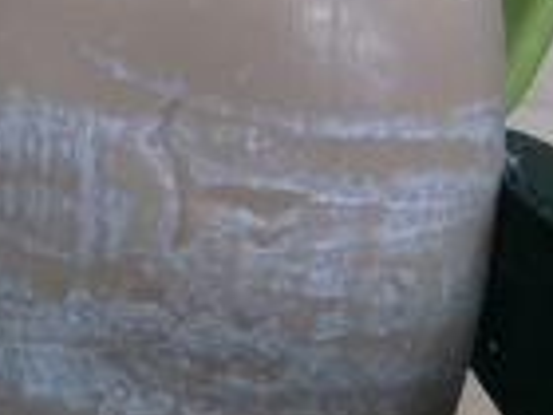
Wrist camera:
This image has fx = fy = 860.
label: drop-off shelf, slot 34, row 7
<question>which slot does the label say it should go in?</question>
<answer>it should go in slot 34.</answer>
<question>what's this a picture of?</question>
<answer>it's a blurry close-up of a tan surface with whitish, flaky-looking streaks across it.</answer>
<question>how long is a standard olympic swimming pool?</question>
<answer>50 meters</answer>
<question>Please determine how far apart the surface at (179,294) and the point at (215,199) are.</question>
<answer>0.9 cm</answer>
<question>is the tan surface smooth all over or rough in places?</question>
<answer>it's smooth near the top but rough and streaky lower down.</answer>
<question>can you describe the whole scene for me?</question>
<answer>a tan, slightly shiny object fills most of the view, with chalky white lines and patches over its middle and lower parts. along the right side there's a bit of bright green at the top and something very dark below it, with some pale background showing.</answer>
